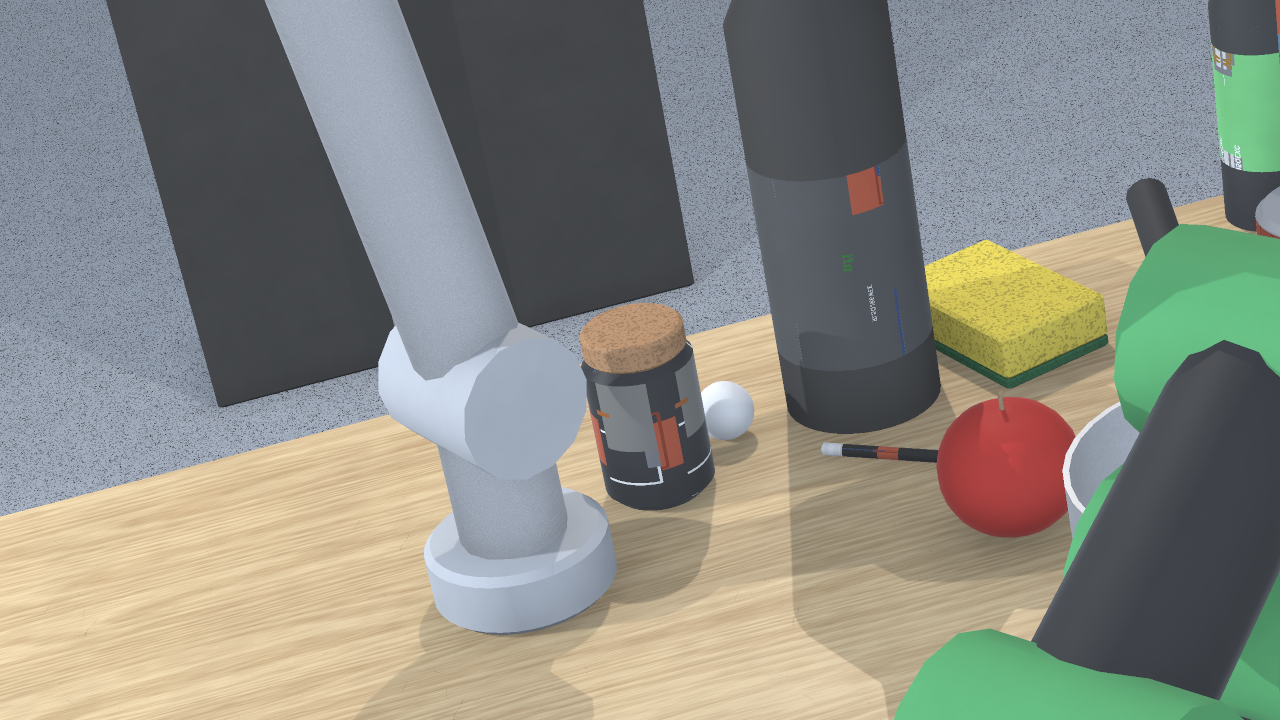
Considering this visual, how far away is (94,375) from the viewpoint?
332.0 centimetres

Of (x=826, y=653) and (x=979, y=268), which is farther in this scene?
(x=979, y=268)

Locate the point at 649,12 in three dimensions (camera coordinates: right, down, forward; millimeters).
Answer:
(14, -515, 4098)

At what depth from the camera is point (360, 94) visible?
1272 mm

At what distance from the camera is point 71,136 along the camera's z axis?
13.307 feet

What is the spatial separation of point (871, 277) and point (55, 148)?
107.48 inches

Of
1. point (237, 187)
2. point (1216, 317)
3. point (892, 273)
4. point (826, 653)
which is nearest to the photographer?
point (1216, 317)

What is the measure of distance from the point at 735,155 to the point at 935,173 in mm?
290

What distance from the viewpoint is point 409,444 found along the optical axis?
160.9 centimetres

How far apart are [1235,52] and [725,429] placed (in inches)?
14.95

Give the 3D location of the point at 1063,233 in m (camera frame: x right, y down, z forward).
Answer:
(0.492, -0.147, 3.208)

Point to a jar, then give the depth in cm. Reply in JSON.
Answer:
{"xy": [646, 406], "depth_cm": 145.7}

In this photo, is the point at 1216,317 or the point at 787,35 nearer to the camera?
the point at 1216,317

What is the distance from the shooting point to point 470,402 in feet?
4.397

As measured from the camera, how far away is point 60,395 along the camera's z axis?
328.8cm

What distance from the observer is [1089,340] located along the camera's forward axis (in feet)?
5.122

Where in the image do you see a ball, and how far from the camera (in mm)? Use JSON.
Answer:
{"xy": [727, 410], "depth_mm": 1528}

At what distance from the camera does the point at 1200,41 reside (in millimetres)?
3641

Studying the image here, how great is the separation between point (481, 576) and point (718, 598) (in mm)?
121
